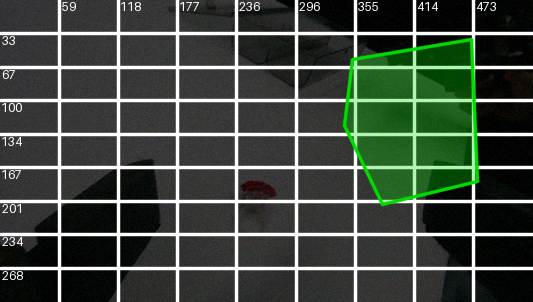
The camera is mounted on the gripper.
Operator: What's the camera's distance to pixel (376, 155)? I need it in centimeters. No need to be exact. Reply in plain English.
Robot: The distance between the lens and pixel (376, 155) is 28 centimeters.
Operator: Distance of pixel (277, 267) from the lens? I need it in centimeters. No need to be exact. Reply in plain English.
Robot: The estimated depth of pixel (277, 267) from the camera is 17 centimeters.
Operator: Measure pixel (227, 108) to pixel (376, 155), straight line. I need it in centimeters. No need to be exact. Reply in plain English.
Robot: Pixel (376, 155) lies at a distance from pixel (227, 108) of about 16 centimeters.
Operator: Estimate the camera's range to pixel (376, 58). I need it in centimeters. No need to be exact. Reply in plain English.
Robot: Along the camera's viewing axis, pixel (376, 58) is 52 centimeters out.
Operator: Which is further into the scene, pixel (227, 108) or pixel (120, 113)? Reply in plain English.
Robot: Of the two, pixel (227, 108) and pixel (120, 113), the farther is pixel (227, 108).
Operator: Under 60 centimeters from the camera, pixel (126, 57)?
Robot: yes
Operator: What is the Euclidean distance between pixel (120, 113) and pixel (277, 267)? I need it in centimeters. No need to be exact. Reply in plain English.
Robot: The estimated distance from pixel (277, 267) to pixel (120, 113) is 17 centimeters.
